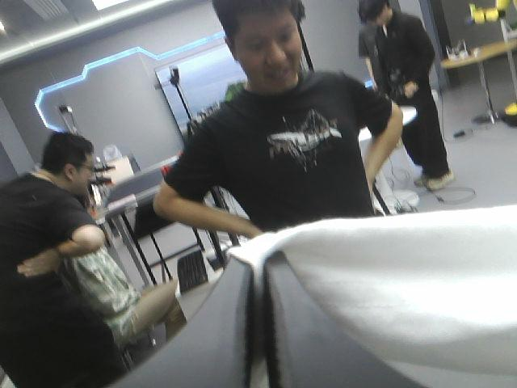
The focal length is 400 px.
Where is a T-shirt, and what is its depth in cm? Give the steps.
Location: (283, 151)
Opposite edges: (171, 169), (357, 141)
Apparent span = sqrt((357 - 171)^2 + (169 - 141)^2) = 188 px
True span: about 46.9 cm
Depth = focal length * true span / apparent span = 400 * 46.9 / 188 = 99.8 cm
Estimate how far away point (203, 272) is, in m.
2.157
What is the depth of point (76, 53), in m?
5.395
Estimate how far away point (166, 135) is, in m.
5.631
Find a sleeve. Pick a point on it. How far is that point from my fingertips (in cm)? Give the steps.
Where the fingertips would meet: at (260, 279), depth: about 12.0 cm
Sleeve: at (198, 171), depth: about 99.5 cm
Ahead = object depth - fingertip depth = 99.5 - 12.0 = 87.5 cm
Right of the fingertips: about -14.4 cm
Down from the fingertips: about -3.7 cm
Distance = sqrt(ahead^2 + right^2 + down^2) = sqrt(87.5^2 + (-14.4)^2 + (-3.7)^2) = 88.8 cm
